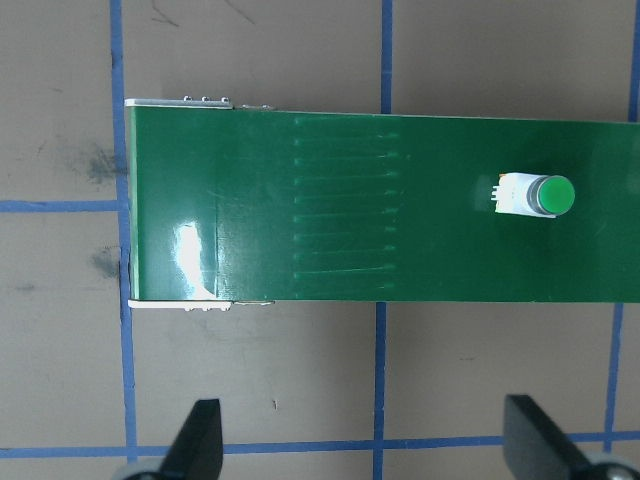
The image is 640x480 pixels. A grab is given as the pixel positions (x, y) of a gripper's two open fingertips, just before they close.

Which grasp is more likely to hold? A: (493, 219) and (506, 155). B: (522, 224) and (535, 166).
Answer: B

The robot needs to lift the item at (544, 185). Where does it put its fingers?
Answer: [[529, 153], [530, 234]]

